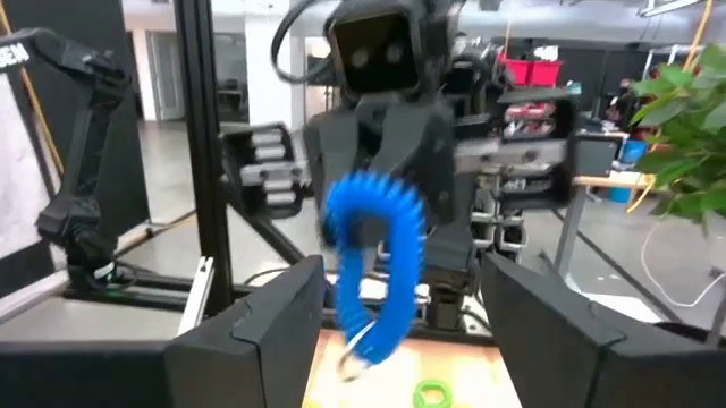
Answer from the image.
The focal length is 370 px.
| the blue coiled plastic spring keychain at (x=371, y=194) width | 1.1 in |
| object length the blue coiled plastic spring keychain at (x=371, y=194) | 2.6 in |
| depth to the blue coiled plastic spring keychain at (x=371, y=194) | 4.7 in |
